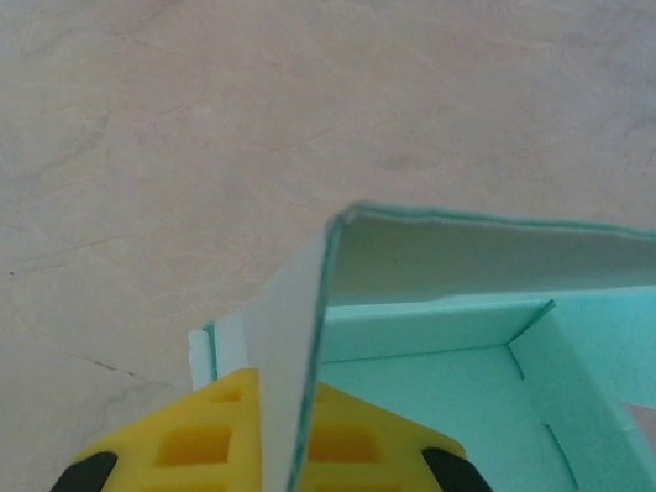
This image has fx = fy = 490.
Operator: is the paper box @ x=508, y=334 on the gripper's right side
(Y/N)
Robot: Y
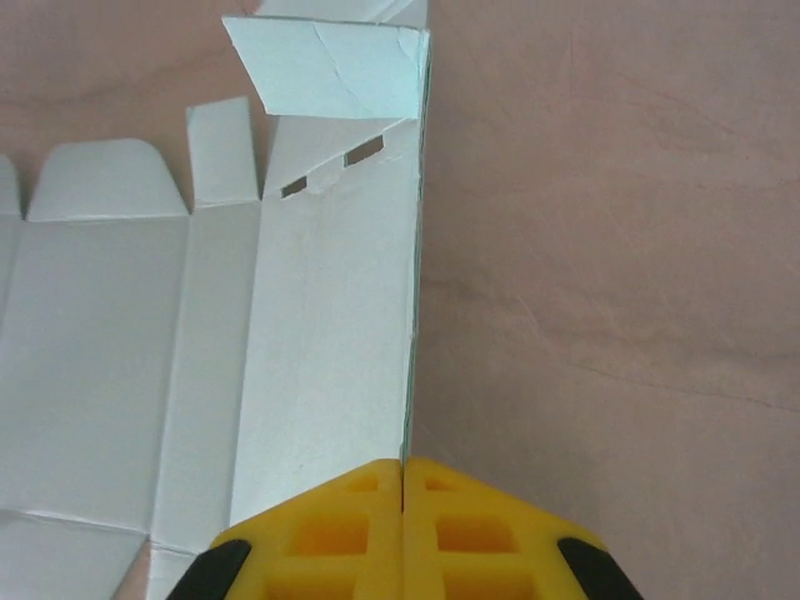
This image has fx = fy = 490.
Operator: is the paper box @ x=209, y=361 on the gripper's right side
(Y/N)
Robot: N
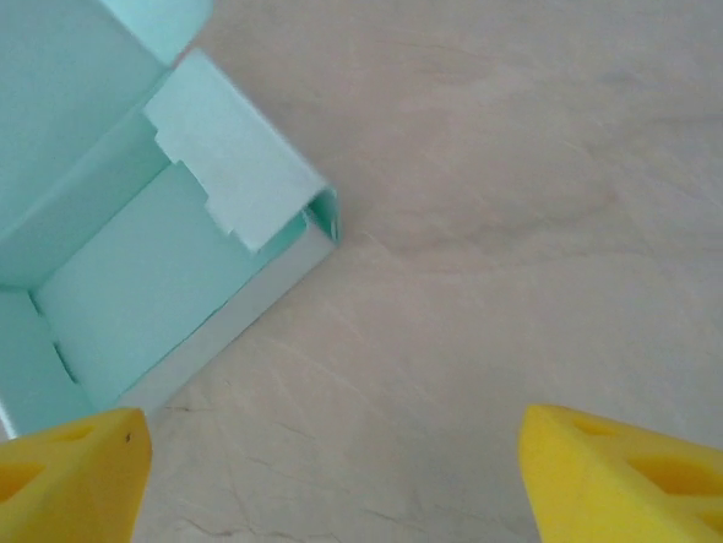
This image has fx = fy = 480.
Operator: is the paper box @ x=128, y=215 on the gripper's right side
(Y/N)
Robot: N
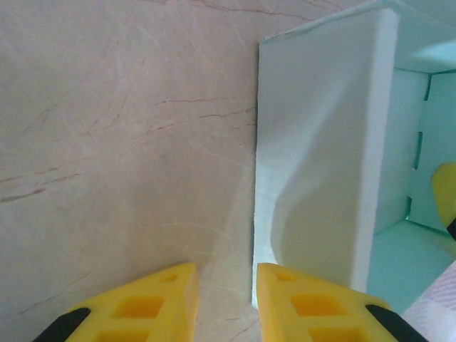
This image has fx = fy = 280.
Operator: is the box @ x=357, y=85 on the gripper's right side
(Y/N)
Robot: Y
